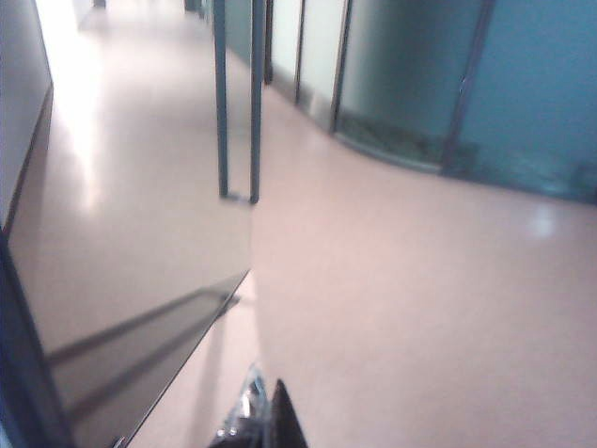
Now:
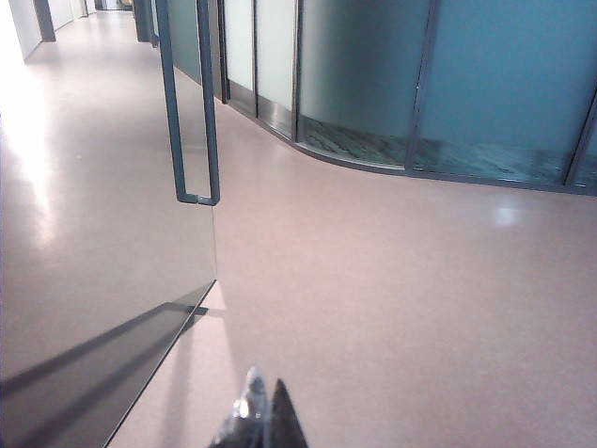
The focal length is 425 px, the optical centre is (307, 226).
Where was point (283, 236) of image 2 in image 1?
[315, 231]
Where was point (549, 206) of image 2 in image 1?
[586, 219]
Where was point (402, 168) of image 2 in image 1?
[440, 167]
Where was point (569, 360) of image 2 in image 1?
[583, 382]
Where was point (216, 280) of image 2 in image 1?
[250, 270]
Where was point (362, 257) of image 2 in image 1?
[390, 258]
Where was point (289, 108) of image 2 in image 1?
[329, 98]
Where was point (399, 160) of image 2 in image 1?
[436, 159]
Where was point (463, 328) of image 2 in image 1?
[482, 339]
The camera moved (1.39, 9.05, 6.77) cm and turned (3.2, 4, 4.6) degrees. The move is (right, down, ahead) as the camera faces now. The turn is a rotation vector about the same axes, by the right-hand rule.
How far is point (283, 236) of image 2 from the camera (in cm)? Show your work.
Match in image 1: (315, 231)
Lens distortion: small
Corrected for the turn = (315, 231) rotated by (-3.2, -4, -4.6) degrees = (287, 255)
Disparity in y = 255 - 236 = 19 px
Pixels from centre = 255 - 226 = 29 px
Depth = (focal length · move down - pixels from centre · move ahead) / disparity = (425 · 9.05 - 29 · 6.77) / 19 = (3846.25 - 196.33) / 19 = 3649.92 / 19 = 192.1 cm
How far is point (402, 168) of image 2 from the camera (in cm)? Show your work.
Match in image 1: (440, 167)
Lens distortion: small
Corrected for the turn = (440, 167) rotated by (-3.2, -4, -4.6) degrees = (403, 183)
Disparity in y = 183 - 168 = 15 px
Pixels from centre = 183 - 226 = -43 px
Depth = (focal length · move down - pixels from centre · move ahead) / disparity = (425 · 9.05 - (-43) · 6.77) / 15 = (3846.25 - (-291.11)) / 15 = 4137.36 / 15 = 275.8 cm
